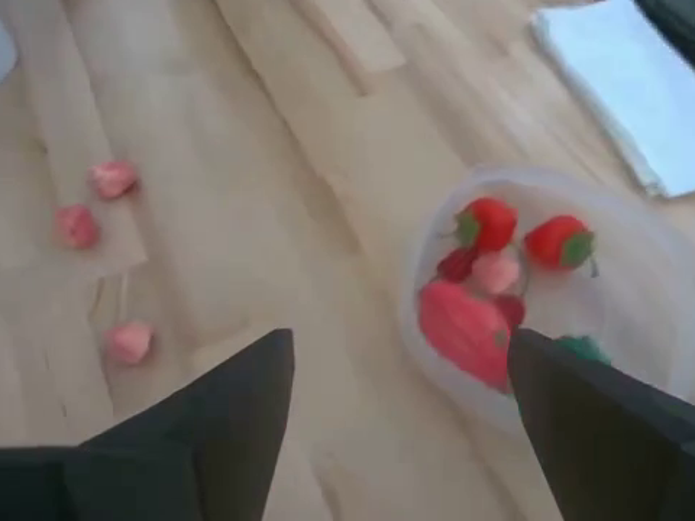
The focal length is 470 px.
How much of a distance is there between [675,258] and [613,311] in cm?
7.5

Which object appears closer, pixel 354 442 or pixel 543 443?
pixel 543 443

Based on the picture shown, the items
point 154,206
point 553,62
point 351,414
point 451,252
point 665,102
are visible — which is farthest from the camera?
point 553,62

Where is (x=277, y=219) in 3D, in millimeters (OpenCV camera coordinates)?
(-51, -30, 349)

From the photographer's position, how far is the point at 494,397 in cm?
25.5

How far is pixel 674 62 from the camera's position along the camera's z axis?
0.43 metres

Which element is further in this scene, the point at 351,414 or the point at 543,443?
the point at 351,414

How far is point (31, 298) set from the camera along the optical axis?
31.7cm

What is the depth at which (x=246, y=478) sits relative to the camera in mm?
75

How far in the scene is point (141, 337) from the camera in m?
0.29

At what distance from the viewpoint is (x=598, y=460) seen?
72 mm

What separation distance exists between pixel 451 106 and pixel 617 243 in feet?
0.59

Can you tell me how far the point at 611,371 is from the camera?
8.1cm

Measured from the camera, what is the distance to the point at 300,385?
0.948 ft

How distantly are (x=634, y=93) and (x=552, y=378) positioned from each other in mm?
423

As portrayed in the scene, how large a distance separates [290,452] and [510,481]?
0.13m

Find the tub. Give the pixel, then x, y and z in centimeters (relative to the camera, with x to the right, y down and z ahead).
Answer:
[630, 314], at (19.4, 3.7, 31.1)

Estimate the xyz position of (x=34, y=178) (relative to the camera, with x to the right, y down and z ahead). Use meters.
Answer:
(-0.240, -0.063, 0.366)
